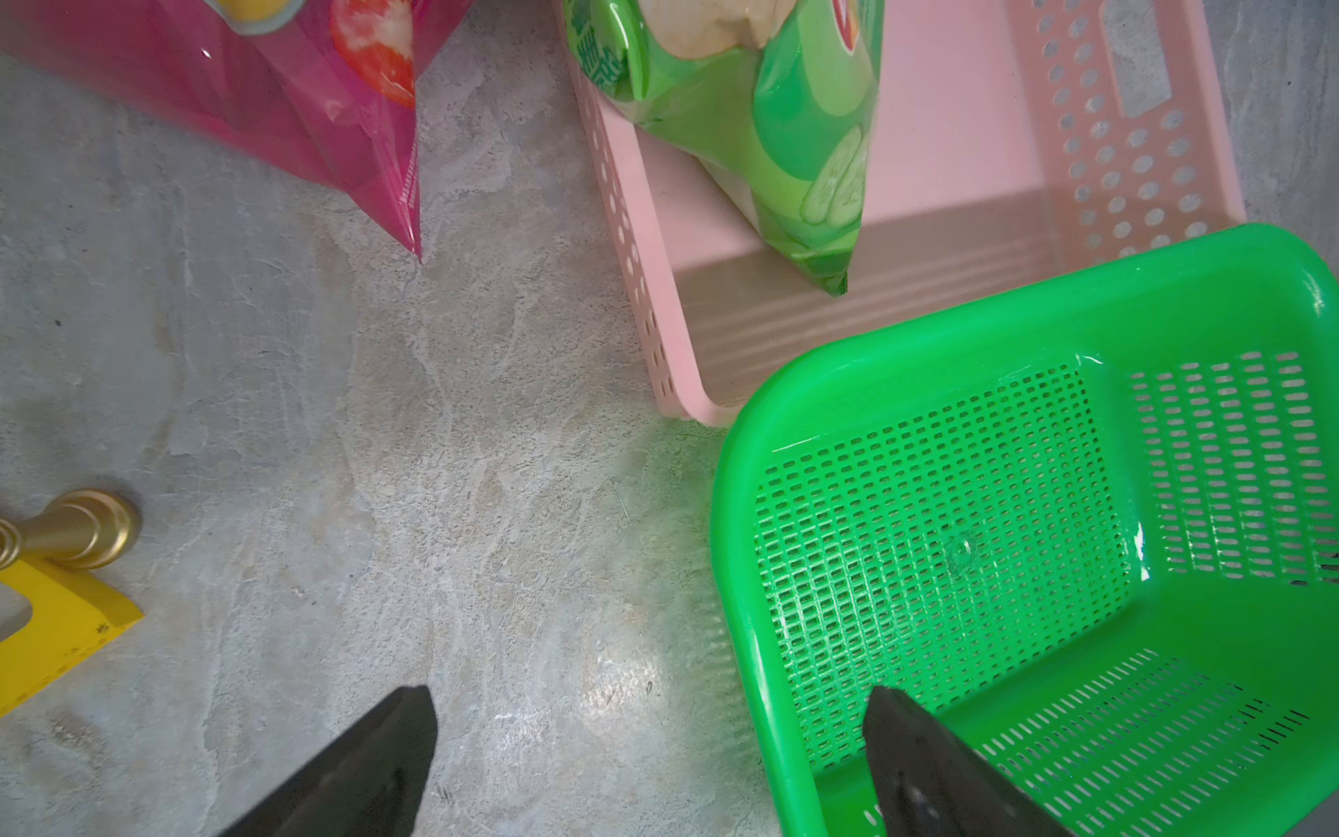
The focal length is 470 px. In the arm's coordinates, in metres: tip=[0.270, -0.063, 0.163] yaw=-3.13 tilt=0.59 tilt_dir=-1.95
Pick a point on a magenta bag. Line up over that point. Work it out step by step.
Magenta bag: pixel (286, 77)
Spot straight below the gripper: (581, 559)
Gap right in the image ~ -0.098 m
Gap up in the image ~ 0.153 m
Image right, in the arm's axes = (cos(yaw), sin(yaw)) = (cos(-3.13), sin(-3.13)) = (-1.000, -0.012)
Image up, in the arm's axes = (-sin(yaw), cos(yaw)) = (0.012, -1.000)
Move = gap right * image right + gap up * image up = -0.098 * (-1.000, -0.012) + 0.153 * (0.012, -1.000) = (0.100, -0.152) m
Target = tip + move = (0.270, -0.063) + (0.100, -0.152) = (0.370, -0.215) m
Length of the move = sqrt(0.100**2 + (-0.152)**2) = 0.182 m
Already lined up (within 0.02 m)? 0.182 >= 0.02, so no
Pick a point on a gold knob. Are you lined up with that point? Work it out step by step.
Gold knob: pixel (104, 518)
Spot straight below the gripper: (581, 559)
Gap right in the image ~ -0.190 m
Gap up in the image ~ 0.025 m
Image right, in the arm's axes = (cos(yaw), sin(yaw)) = (cos(-3.13), sin(-3.13)) = (-1.000, -0.012)
Image up, in the arm's axes = (-sin(yaw), cos(yaw)) = (0.012, -1.000)
Move = gap right * image right + gap up * image up = -0.190 * (-1.000, -0.012) + 0.025 * (0.012, -1.000) = (0.190, -0.023) m
Target = tip + move = (0.270, -0.063) + (0.190, -0.023) = (0.460, -0.086) m
Length of the move = sqrt(0.190**2 + (-0.023)**2) = 0.191 m
Lined up (within 0.02 m)? 0.191 >= 0.02, so no
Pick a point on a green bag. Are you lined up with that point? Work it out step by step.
Green bag: pixel (750, 82)
Spot straight below the gripper: (581, 559)
Gap right in the image ~ 0.035 m
Gap up in the image ~ 0.149 m
Image right, in the arm's axes = (cos(yaw), sin(yaw)) = (cos(-3.13), sin(-3.13)) = (-1.000, -0.012)
Image up, in the arm's axes = (-sin(yaw), cos(yaw)) = (0.012, -1.000)
Move = gap right * image right + gap up * image up = 0.035 * (-1.000, -0.012) + 0.149 * (0.012, -1.000) = (-0.033, -0.149) m
Target = tip + move = (0.270, -0.063) + (-0.033, -0.149) = (0.237, -0.212) m
Length of the move = sqrt((-0.033)**2 + (-0.149)**2) = 0.153 m
Lined up (within 0.02 m)? 0.153 >= 0.02, so no
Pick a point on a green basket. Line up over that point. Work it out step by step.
Green basket: pixel (1025, 524)
Spot straight below the gripper: (581, 559)
Gap right in the image ~ 0.286 m
Gap up in the image ~ 0.010 m
Image right, in the arm's axes = (cos(yaw), sin(yaw)) = (cos(-3.13), sin(-3.13)) = (-1.000, -0.012)
Image up, in the arm's axes = (-sin(yaw), cos(yaw)) = (0.012, -1.000)
Move = gap right * image right + gap up * image up = 0.286 * (-1.000, -0.012) + 0.010 * (0.012, -1.000) = (-0.286, -0.013) m
Target = tip + move = (0.270, -0.063) + (-0.286, -0.013) = (-0.016, -0.076) m
Length of the move = sqrt((-0.286)**2 + (-0.013)**2) = 0.286 m
Already lined up (within 0.02 m)? 0.286 >= 0.02, so no
